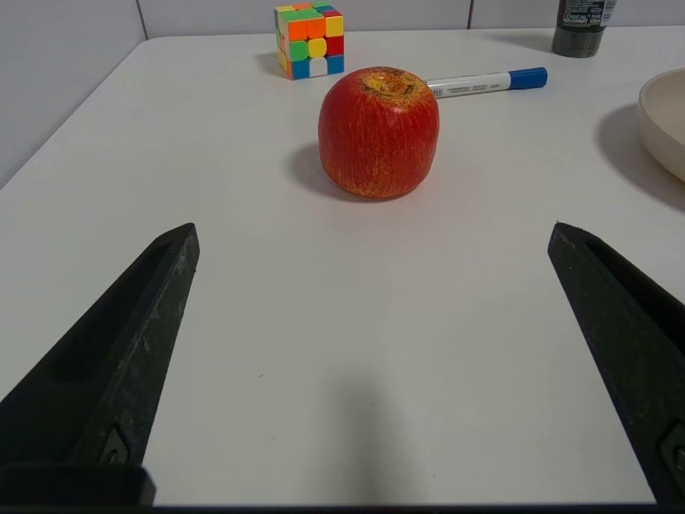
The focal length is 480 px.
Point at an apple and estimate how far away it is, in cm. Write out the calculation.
Position in the image: (377, 132)
Edges: (379, 66), (379, 199)
Size in pixels = 199 - 66 = 133 px
Actual size: about 8.5 cm
Depth = focal length * actual size / size in pixels = 480 * 8.5 / 133 = 30.7 cm
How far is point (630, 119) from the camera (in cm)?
41.4
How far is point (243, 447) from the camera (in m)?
0.211
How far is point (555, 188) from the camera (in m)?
0.340
